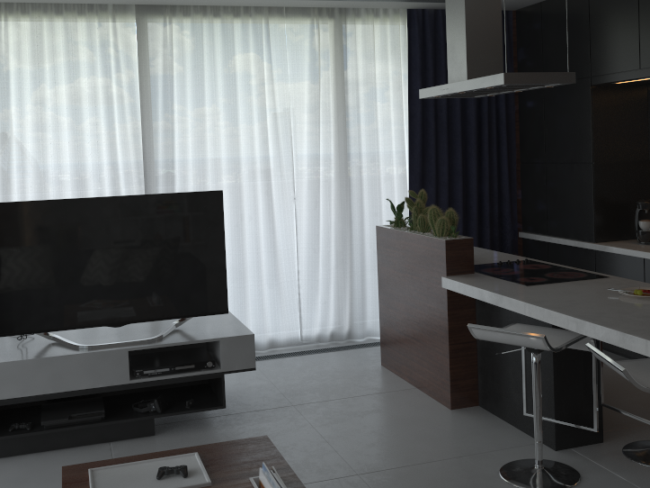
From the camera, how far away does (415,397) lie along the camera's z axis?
4.82 m

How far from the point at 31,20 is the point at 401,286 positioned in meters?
3.05

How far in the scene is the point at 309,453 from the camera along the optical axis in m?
4.01

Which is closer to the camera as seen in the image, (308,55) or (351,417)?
(351,417)

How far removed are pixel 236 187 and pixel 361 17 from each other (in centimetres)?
164

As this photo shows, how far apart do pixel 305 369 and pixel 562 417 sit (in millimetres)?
2043

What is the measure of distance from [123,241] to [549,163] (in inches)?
132

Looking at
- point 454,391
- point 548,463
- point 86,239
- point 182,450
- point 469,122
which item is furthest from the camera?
point 469,122

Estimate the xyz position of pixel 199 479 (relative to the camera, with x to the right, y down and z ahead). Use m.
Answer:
(-0.45, 0.83, 2.89)

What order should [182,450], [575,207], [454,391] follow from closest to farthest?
[182,450] → [454,391] → [575,207]

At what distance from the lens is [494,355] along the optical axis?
4.40 metres

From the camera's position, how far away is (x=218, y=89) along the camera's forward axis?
574cm

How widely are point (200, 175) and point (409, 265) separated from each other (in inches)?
68.2

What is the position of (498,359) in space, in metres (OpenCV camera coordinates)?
(0.94, 0.62, 4.36)

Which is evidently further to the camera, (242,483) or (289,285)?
(289,285)

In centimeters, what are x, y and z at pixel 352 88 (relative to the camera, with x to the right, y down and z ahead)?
(21, -119, 605)

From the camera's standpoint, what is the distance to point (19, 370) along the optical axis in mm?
4026

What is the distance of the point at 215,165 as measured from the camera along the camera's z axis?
5.76m

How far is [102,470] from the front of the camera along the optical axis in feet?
9.84

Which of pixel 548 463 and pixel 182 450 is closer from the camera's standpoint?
pixel 182 450

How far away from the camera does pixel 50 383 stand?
4083 mm

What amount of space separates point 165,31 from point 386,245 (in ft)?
7.09

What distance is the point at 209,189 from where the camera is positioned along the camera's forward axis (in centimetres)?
580
